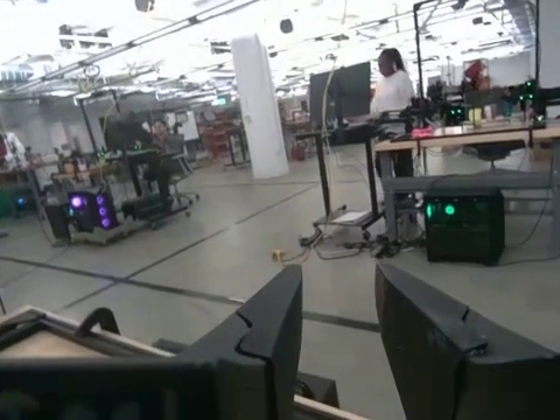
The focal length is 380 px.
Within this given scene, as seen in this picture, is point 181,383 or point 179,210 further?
point 179,210

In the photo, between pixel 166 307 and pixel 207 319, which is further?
pixel 166 307

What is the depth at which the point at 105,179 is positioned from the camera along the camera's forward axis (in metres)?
4.72

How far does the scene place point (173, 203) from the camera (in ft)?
16.80

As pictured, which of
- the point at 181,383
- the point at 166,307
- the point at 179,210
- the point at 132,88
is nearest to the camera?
the point at 181,383

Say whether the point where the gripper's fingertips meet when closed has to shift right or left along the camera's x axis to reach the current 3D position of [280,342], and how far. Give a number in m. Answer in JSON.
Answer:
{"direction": "left", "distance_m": 0.017}

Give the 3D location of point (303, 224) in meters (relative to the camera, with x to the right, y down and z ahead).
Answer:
(0.251, 0.151, 3.911)

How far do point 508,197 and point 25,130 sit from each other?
592.2cm

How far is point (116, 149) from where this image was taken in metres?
4.75

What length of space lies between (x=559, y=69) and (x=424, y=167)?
337.5 cm

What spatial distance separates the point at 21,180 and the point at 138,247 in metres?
2.79

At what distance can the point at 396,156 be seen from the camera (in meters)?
2.88

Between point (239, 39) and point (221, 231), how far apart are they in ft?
9.96

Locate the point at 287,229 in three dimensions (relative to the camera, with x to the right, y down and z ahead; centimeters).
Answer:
(8.1, 19.5, 384.1)

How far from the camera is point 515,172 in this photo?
2.40 meters

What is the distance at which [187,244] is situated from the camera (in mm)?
3940

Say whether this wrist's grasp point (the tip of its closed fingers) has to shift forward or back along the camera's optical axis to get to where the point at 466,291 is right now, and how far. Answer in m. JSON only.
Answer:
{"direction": "forward", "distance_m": 2.041}

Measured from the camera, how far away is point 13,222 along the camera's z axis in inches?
230.20

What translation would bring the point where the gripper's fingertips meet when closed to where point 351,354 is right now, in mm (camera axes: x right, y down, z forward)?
(333, 683, 1714)

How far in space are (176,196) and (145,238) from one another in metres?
1.09

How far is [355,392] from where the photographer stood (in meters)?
1.57

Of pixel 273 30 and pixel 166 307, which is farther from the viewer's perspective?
pixel 273 30

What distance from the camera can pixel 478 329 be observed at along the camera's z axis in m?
0.07

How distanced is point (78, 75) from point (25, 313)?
5.54 m

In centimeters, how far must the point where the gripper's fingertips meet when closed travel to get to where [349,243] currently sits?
318.0

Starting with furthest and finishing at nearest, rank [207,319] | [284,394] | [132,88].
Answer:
[132,88] > [207,319] > [284,394]

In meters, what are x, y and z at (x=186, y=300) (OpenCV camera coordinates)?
(-0.667, 0.646, 2.745)
